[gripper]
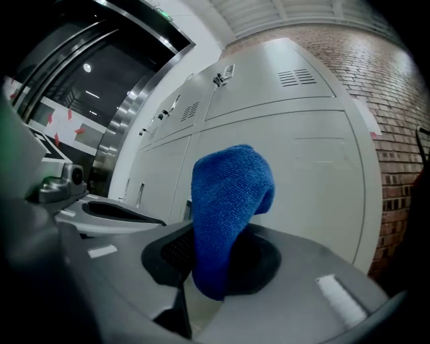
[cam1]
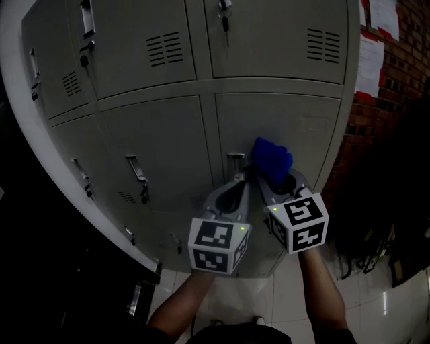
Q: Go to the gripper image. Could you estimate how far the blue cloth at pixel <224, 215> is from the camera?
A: It's roughly 0.06 meters from the lens.
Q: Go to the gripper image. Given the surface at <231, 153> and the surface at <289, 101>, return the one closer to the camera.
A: Closer: the surface at <231, 153>
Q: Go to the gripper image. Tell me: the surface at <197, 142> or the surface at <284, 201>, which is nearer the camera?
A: That's the surface at <284, 201>.
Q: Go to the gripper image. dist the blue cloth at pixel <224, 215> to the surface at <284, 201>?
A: About 0.08 meters, straight-line.
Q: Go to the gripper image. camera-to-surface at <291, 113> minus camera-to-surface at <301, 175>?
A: I'd say 0.02 meters.
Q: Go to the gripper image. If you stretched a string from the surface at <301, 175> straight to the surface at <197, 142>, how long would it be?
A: About 0.19 meters, straight-line.
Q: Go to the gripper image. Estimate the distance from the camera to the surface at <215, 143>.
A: Around 0.18 meters.
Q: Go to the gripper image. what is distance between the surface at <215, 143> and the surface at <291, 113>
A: That's roughly 0.13 meters.
